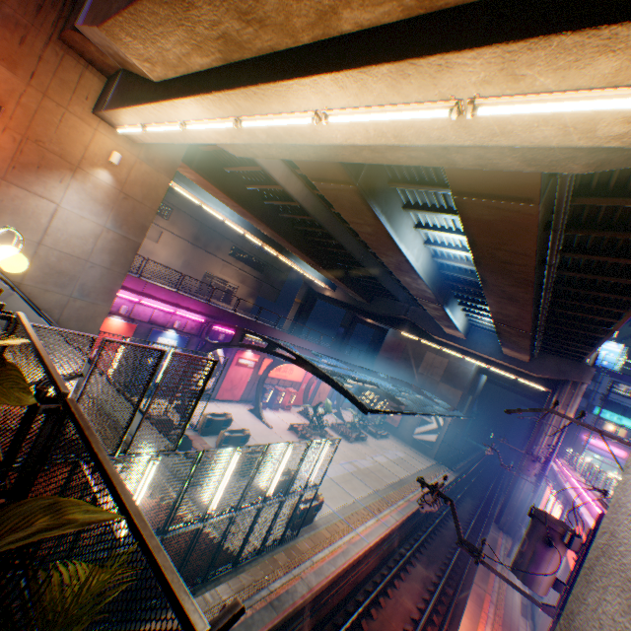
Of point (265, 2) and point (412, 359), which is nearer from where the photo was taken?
point (265, 2)

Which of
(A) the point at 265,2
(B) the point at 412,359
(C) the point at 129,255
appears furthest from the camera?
(B) the point at 412,359

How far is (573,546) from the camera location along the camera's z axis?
7148 mm

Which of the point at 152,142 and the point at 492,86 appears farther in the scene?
the point at 152,142

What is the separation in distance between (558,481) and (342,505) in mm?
17138

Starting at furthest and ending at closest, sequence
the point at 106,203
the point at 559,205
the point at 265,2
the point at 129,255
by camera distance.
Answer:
the point at 129,255 → the point at 106,203 → the point at 559,205 → the point at 265,2

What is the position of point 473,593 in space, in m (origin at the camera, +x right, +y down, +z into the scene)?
(8.07, 14.16, 16.09)

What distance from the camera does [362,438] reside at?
33.1 metres

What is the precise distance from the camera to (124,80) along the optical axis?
9.95 meters

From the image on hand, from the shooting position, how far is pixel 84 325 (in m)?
12.9

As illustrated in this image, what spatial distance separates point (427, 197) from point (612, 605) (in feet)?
41.1

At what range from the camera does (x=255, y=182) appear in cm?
1977

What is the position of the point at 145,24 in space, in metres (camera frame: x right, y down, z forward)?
(-3.39, -5.80, 6.28)

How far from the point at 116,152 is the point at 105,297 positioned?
5.65 meters

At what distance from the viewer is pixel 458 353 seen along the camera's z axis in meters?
32.3

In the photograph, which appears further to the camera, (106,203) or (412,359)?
(412,359)

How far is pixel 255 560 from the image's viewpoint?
1192 centimetres

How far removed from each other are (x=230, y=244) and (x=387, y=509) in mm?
37914

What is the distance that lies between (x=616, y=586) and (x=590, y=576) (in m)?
0.65

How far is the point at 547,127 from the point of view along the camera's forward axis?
152 inches

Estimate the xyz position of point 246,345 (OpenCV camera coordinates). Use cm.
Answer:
(-412, 181, 1898)

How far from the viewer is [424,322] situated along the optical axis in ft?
110

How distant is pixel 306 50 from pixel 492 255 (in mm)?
9170
